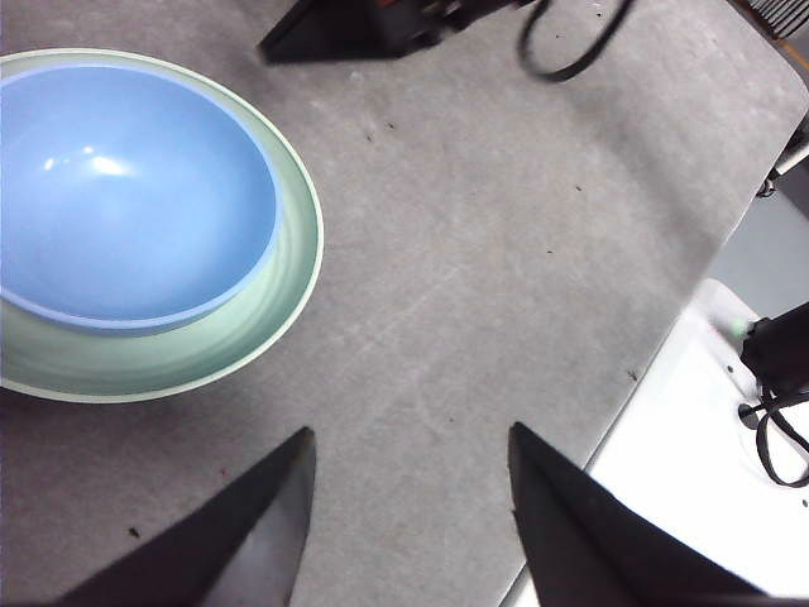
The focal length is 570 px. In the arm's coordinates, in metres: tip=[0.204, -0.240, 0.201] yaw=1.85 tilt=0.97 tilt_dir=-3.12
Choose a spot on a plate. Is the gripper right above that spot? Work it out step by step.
Plate: at (254, 342)
Going straight down, the gripper lands at: (280, 563)
Gap right in the picture ~ -0.030 m
Gap up in the picture ~ 0.087 m
Picture right, in the arm's axes = (cos(yaw), sin(yaw)) = (cos(1.85), sin(1.85)) = (-0.276, 0.961)
Picture up, in the arm's axes = (-sin(yaw), cos(yaw)) = (-0.961, -0.276)
Move = gap right * picture right + gap up * picture up = -0.030 * (-0.276, 0.961) + 0.087 * (-0.961, -0.276) = (-0.075, -0.053) m
Goal = tip + move = (0.204, -0.240) + (-0.075, -0.053) = (0.129, -0.293) m
Distance to move = sqrt((-0.075)**2 + (-0.053)**2) = 0.092 m
Lined up (within 0.02 m)? 0.092 >= 0.02, so no
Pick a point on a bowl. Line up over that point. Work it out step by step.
Bowl: at (128, 191)
Going straight down, the gripper lands at: (280, 563)
Gap right in the picture ~ -0.104 m
Gap up in the picture ~ 0.165 m
Picture right, in the arm's axes = (cos(yaw), sin(yaw)) = (cos(1.85), sin(1.85)) = (-0.276, 0.961)
Picture up, in the arm's axes = (-sin(yaw), cos(yaw)) = (-0.961, -0.276)
Move = gap right * picture right + gap up * picture up = -0.104 * (-0.276, 0.961) + 0.165 * (-0.961, -0.276) = (-0.130, -0.145) m
Goal = tip + move = (0.204, -0.240) + (-0.130, -0.145) = (0.074, -0.385) m
Distance to move = sqrt((-0.130)**2 + (-0.145)**2) = 0.195 m
Lined up already (within 0.02 m)? 0.195 >= 0.02, so no
